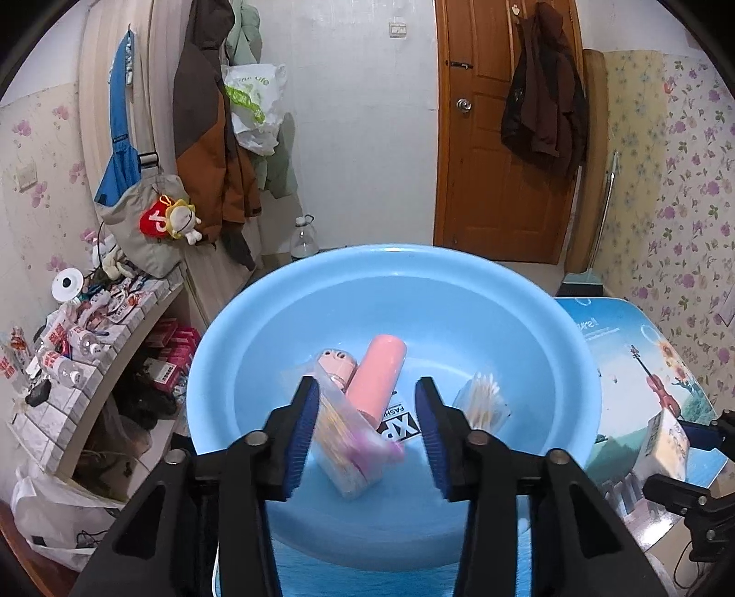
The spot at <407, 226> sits 1500 mm from the camera.
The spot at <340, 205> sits 1423 mm from the camera.
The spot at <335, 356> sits 241 mm from the camera.
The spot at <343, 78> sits 1001 mm from the camera.
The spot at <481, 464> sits 65 mm from the camera.
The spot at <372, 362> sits 232 mm from the camera.
